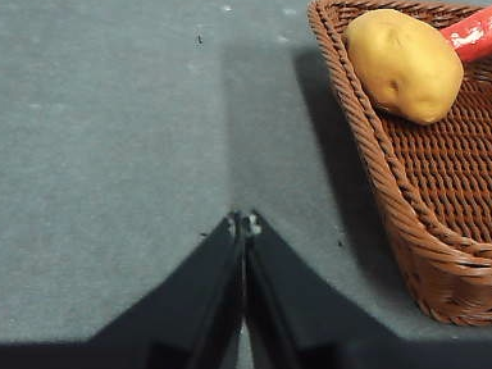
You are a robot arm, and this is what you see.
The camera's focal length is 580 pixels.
For grasp planning: is the width of the round yellow-brown fruit @ (406,65) more than 60 mm? Answer yes or no. Answer: Yes.
Left or right: in which direction does the round yellow-brown fruit @ (406,65) need to move to be horizontally centred, with the camera kept still? Answer: Left.
